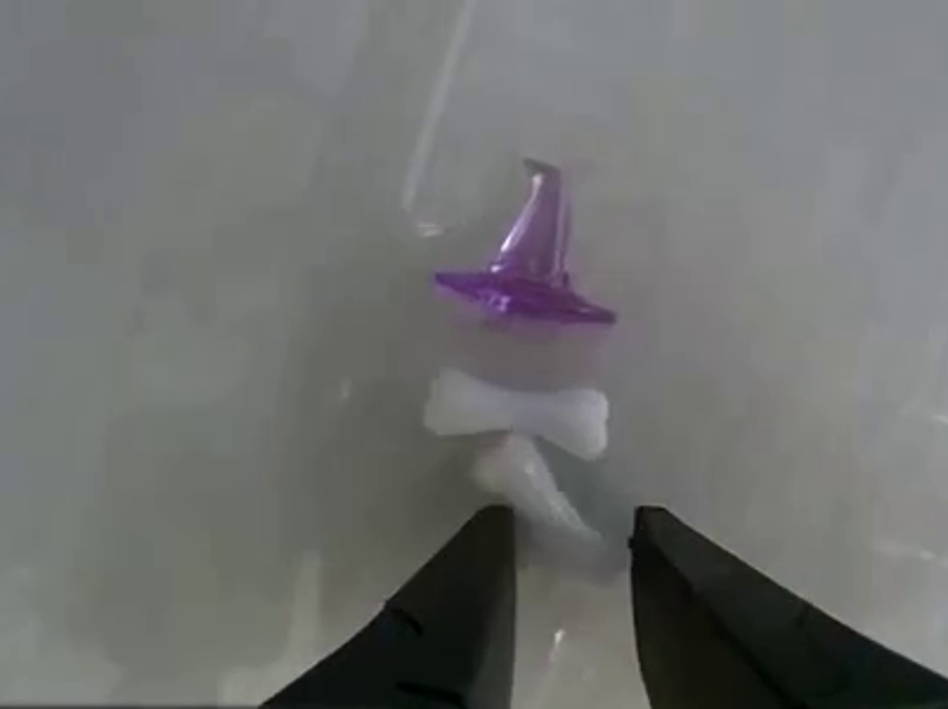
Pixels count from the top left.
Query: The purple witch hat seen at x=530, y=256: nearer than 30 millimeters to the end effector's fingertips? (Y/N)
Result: N
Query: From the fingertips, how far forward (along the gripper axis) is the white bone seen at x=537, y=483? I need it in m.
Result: 0.006 meters.
